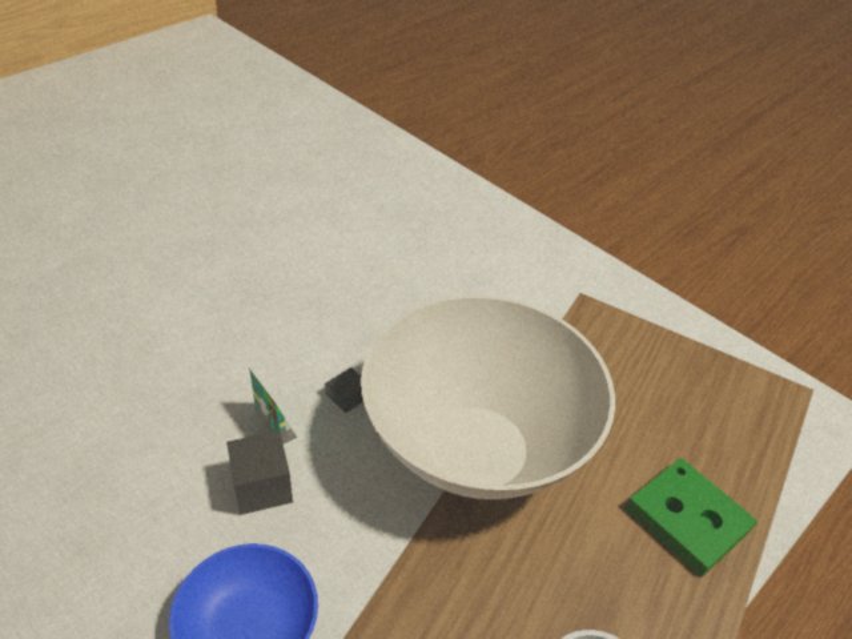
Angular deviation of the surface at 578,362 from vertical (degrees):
24
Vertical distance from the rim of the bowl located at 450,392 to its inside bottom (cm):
8.8
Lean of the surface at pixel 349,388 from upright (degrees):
89
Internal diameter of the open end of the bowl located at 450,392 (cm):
19.7
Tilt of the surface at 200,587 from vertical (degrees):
37
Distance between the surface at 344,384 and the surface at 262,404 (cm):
7.7
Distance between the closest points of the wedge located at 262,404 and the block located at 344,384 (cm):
4.5
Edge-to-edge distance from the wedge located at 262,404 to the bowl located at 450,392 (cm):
7.6
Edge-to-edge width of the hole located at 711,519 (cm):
1.8
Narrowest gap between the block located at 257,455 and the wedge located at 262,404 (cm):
1.6
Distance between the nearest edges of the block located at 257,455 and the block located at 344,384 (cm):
7.2
